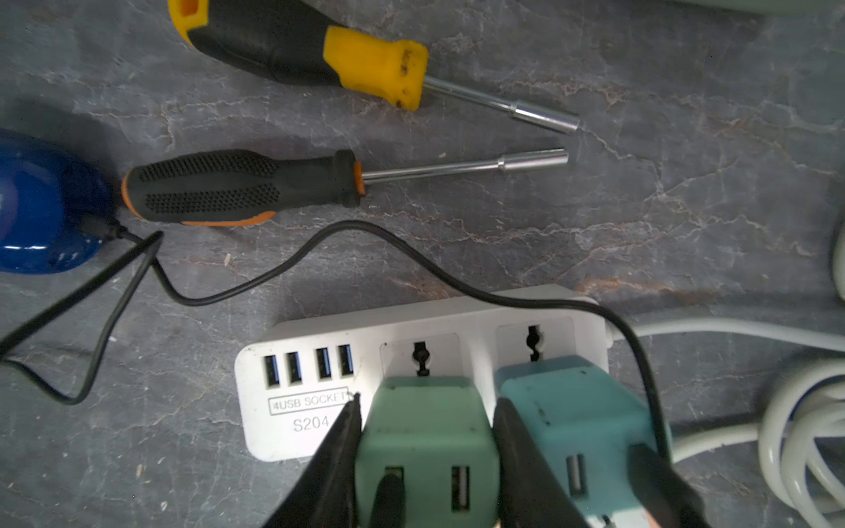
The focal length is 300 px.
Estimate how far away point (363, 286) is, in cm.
15.2
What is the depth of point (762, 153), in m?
0.16
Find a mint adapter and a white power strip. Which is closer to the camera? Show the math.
Mint adapter: at (425, 439), depth ≈ 8.2 cm
White power strip: at (310, 365), depth ≈ 12.4 cm
Compare the depths: 8.2 < 12.4
Closer to the camera: mint adapter
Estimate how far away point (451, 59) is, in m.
0.15
